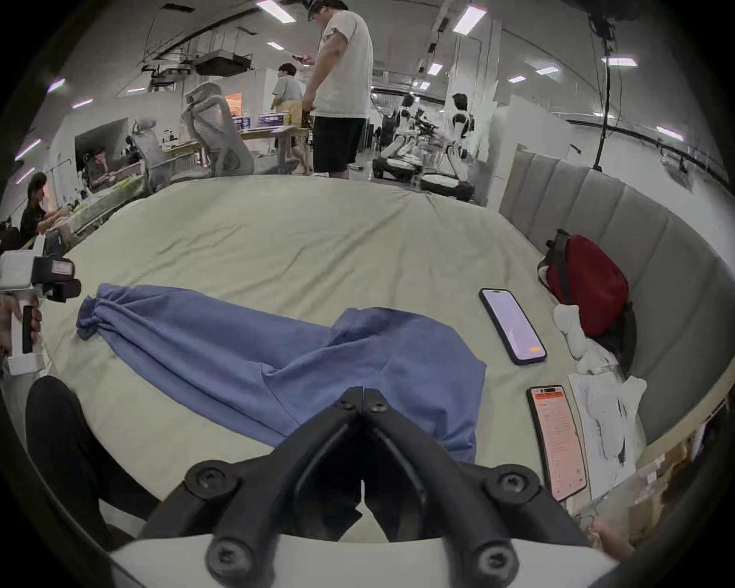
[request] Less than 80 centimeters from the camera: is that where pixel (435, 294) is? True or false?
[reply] true
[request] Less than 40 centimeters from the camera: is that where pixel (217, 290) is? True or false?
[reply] true
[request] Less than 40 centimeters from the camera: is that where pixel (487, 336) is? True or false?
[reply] true
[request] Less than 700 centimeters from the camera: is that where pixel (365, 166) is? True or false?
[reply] true
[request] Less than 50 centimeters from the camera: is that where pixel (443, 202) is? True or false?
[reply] false
